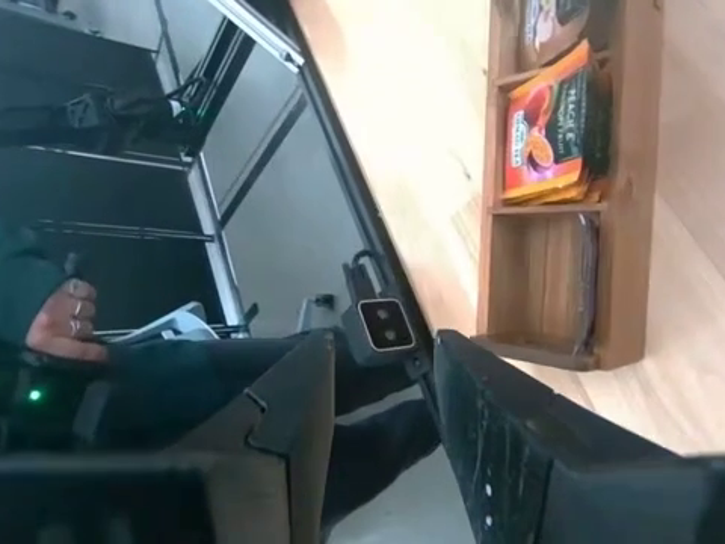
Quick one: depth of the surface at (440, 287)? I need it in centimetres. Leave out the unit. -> 38.9
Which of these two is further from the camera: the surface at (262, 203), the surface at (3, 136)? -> surface at (262, 203)
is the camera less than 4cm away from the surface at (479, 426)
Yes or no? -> no
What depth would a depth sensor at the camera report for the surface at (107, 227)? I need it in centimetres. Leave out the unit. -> 223.3
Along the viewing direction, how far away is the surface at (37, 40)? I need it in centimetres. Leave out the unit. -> 246.8
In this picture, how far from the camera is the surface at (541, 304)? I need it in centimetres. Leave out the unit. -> 31.4
